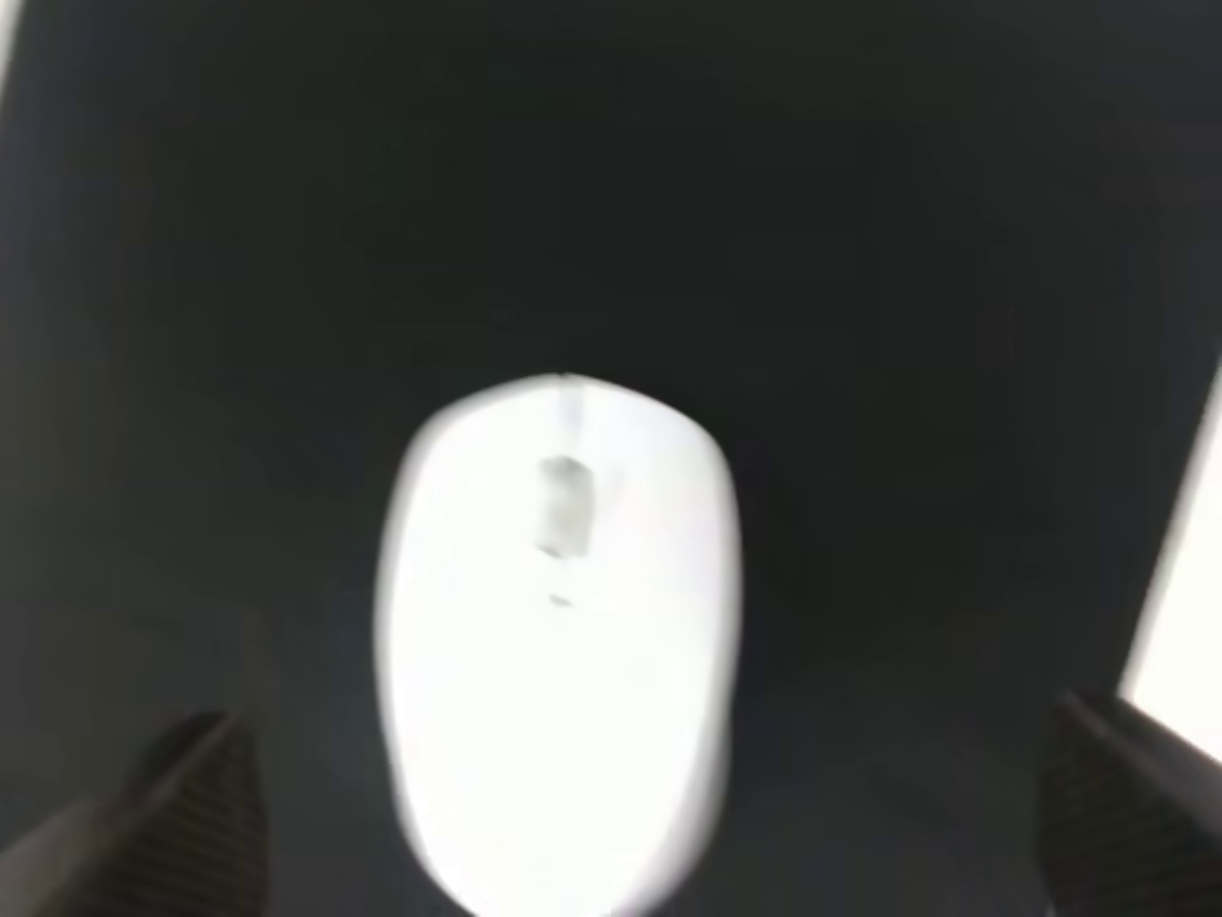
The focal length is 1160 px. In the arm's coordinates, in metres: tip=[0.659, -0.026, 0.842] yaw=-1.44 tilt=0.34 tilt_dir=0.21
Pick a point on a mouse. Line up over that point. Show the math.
Mouse: pixel (558, 625)
Going straight down, the gripper lands at: (625, 591)
Offset right in the image ≈ -0.013 m
Offset up in the image ≈ -0.006 m
Image right, in the arm's axes = (cos(yaw), sin(yaw)) = (cos(-1.44), sin(-1.44)) = (0.130, -0.991)
Image up, in the arm's axes = (-sin(yaw), cos(yaw)) = (0.991, 0.130)
Move = offset right × image right + offset up × image up = -0.013 × (0.130, -0.991) + (-0.006) × (0.991, 0.130) = (-0.008, 0.012) m
Target = tip + move = (0.659, -0.026) + (-0.008, 0.012) = (0.651, -0.014) m
Length of the move = √((-0.008)² + 0.012²) = 0.014 m
Lined up to begin with (within 0.02 m)? 0.014 < 0.02, so yes
